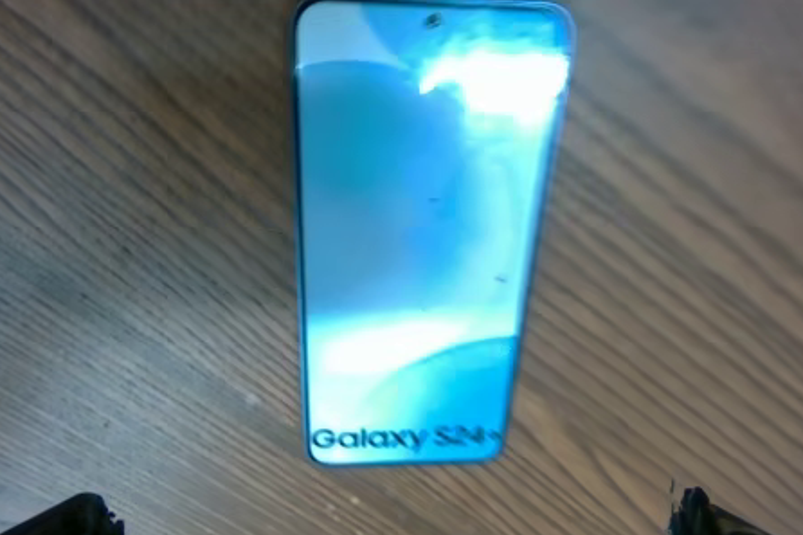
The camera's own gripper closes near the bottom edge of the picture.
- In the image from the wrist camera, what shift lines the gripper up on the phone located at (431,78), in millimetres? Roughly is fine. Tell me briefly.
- 9 millimeters to the right and 62 millimeters up.
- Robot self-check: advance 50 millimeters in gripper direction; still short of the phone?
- Yes.
